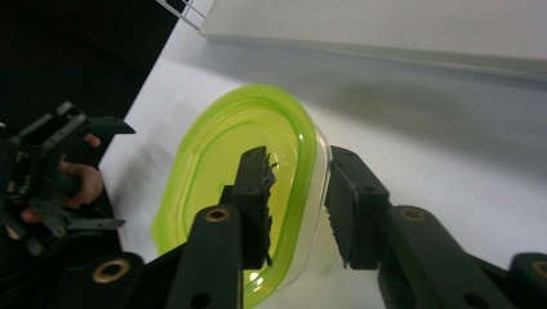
- Can you see the white table? Return a boolean.
- True
